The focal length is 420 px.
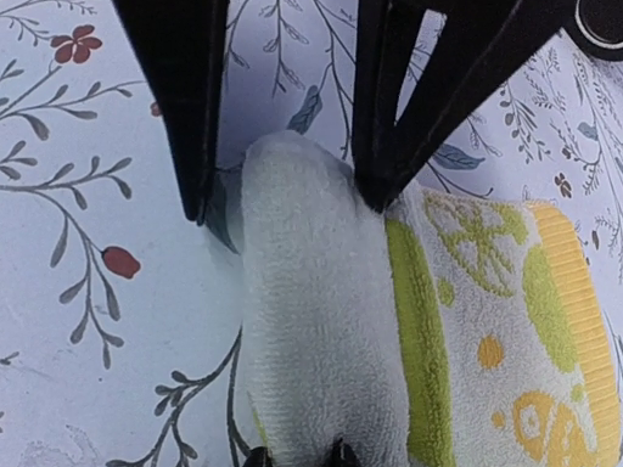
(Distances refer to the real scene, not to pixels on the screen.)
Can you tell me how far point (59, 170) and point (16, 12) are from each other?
0.076m

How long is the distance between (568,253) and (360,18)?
0.127m

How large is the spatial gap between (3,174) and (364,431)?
12.2 centimetres

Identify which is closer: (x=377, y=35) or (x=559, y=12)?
(x=559, y=12)

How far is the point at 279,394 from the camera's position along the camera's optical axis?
0.280 feet

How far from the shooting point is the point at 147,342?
101mm

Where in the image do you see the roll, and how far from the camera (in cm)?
(316, 326), 9.4 cm

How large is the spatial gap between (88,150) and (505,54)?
0.374ft

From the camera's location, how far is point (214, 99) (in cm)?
7.1

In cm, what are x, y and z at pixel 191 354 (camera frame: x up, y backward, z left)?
(-3.2, -10.4, 3.2)

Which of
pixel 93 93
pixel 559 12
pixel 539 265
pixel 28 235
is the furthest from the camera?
pixel 539 265

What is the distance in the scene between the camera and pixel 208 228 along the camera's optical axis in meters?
0.119

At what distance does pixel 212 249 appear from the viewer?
117 millimetres

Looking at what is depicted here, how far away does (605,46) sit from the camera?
300mm

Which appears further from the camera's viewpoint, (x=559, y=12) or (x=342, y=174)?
(x=342, y=174)

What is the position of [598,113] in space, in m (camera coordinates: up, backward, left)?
(0.102, -0.282, -0.241)

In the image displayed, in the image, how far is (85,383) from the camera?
9.0 centimetres

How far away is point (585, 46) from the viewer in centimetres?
31.7
